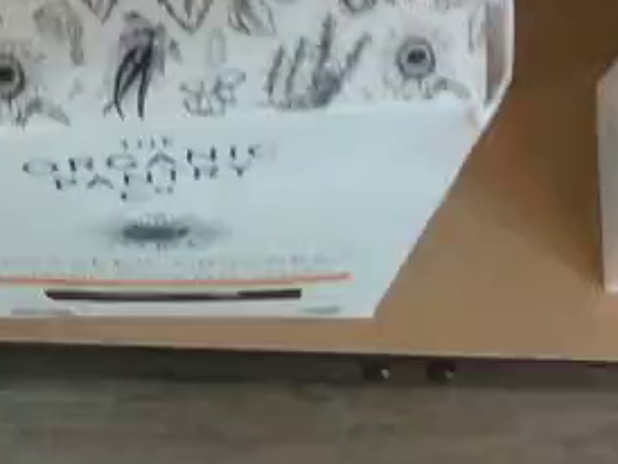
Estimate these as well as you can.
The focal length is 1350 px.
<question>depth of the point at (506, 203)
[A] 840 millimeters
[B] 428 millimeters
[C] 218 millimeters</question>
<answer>B</answer>
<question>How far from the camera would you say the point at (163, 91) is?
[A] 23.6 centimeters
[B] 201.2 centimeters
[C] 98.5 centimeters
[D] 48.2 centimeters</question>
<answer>A</answer>
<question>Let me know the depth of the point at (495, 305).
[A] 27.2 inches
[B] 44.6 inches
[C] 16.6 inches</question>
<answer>C</answer>
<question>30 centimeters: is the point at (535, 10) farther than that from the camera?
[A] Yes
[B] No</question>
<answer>A</answer>
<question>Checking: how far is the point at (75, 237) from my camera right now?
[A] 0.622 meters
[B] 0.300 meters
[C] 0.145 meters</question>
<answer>B</answer>
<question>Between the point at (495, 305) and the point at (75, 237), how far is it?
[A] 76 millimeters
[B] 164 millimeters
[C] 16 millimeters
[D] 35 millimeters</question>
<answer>B</answer>
